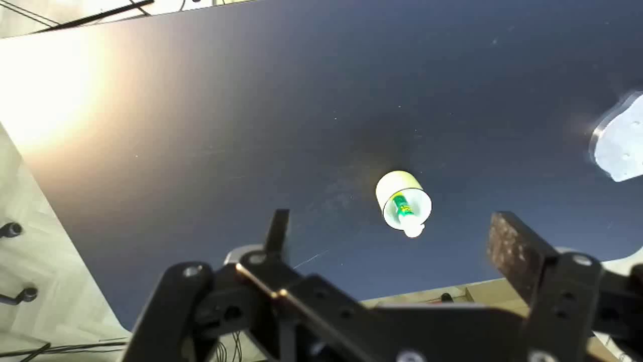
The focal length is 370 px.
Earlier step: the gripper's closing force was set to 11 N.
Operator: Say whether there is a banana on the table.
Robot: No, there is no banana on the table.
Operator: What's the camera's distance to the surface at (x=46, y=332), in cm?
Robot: 206.0 cm.
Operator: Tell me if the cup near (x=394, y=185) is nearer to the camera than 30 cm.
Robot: No.
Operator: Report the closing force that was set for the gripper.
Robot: 11 N
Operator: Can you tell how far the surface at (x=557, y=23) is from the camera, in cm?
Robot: 63.6 cm.
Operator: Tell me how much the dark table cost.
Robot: Can't tell from the photo
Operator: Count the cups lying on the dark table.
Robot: One cup
